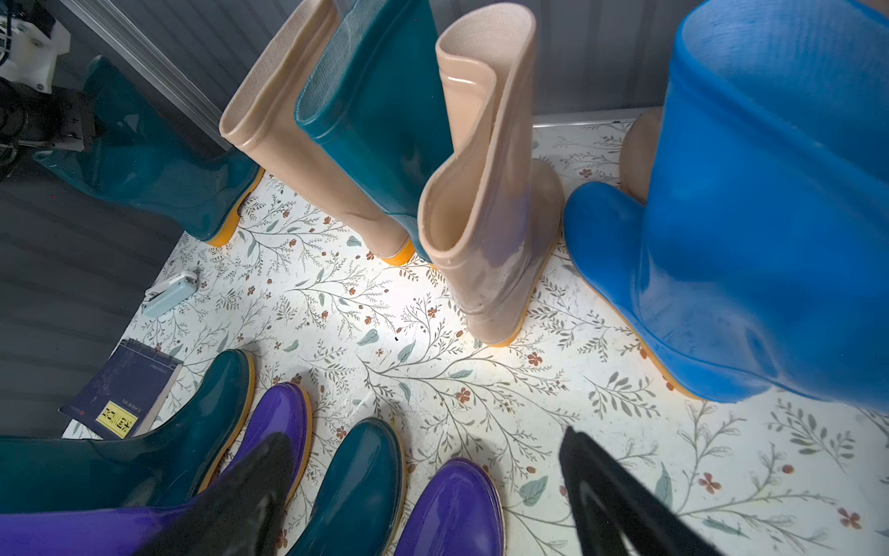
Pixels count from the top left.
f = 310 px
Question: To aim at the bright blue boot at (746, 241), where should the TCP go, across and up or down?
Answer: Right: 14.3 centimeters; up: 3.6 centimeters.

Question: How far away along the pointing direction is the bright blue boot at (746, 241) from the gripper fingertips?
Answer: About 7.2 centimeters.

